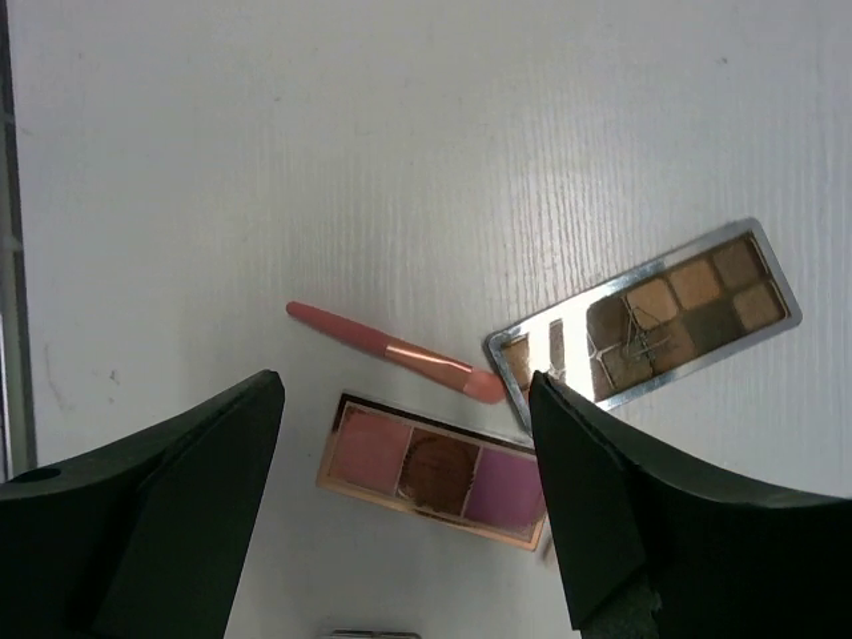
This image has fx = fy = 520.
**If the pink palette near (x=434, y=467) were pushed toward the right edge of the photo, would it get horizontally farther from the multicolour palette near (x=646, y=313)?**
no

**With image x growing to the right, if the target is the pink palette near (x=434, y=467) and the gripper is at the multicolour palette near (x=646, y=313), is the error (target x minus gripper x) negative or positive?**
negative

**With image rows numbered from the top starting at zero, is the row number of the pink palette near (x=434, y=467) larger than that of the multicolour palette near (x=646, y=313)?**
yes

